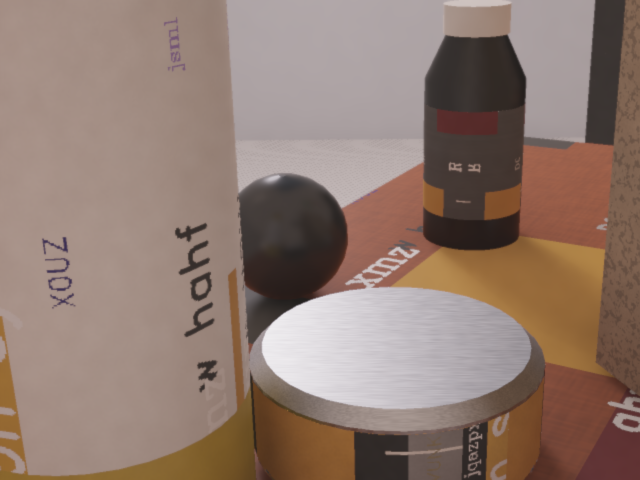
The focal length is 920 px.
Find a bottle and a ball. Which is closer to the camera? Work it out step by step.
Bottle: pixel (474, 130), depth ≈ 40.9 cm
Ball: pixel (290, 236), depth ≈ 35.2 cm
Comparison: 35.2 < 40.9
Answer: ball
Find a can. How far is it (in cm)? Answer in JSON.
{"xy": [396, 389], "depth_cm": 24.0}
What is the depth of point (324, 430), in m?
0.234
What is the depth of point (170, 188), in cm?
18.9
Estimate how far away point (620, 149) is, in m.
0.288
